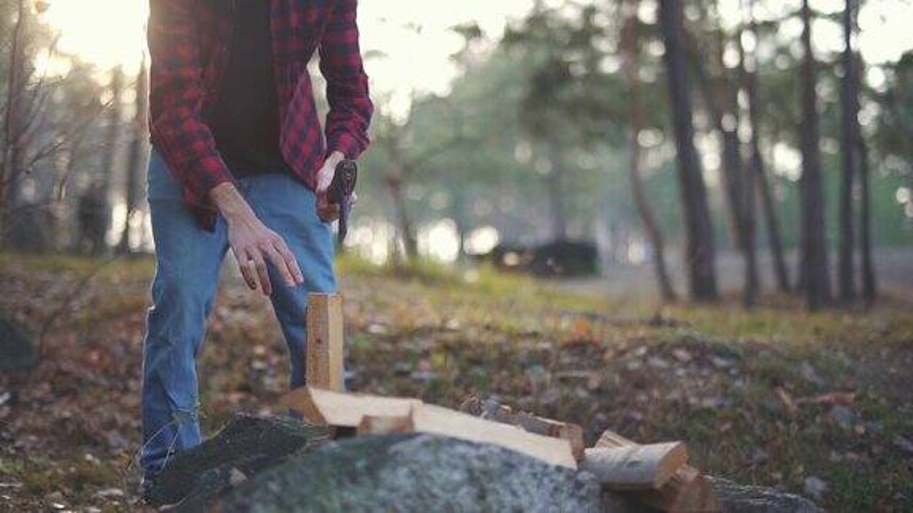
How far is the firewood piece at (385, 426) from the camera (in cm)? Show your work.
Endpoints: (357, 427), (413, 426)
Actual size ≈ 14.5 cm
Size in the image = √((413 − 357)² + (427 − 426)²) = 56 px
Focal length ≈ 940 px
Depth = focal length × actual size / size in the image = 940 × 14.5 / 56 = 243.4 cm
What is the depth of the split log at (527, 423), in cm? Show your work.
Endpoints: (467, 398), (584, 450)
Actual size ≈ 39.8 cm
Size in the image = √((584 − 467)² + (450 − 398)²) = 128 px
Depth = focal length × actual size / size in the image = 940 × 39.8 / 128 = 292.3 cm
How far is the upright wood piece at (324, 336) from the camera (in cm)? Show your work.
Endpoints: (325, 293), (324, 390)
Actual size ≈ 29.3 cm
Size in the image = √((325 − 324)² + (390 − 293)²) = 97 px
Depth = focal length × actual size / size in the image = 940 × 29.3 / 97 = 283.9 cm
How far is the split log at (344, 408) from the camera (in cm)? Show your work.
Endpoints: (282, 400), (407, 414)
Actual size ≈ 32.7 cm
Size in the image = √((407 − 282)² + (414 − 400)²) = 126 px
Depth = focal length × actual size / size in the image = 940 × 32.7 / 126 = 244.0 cm
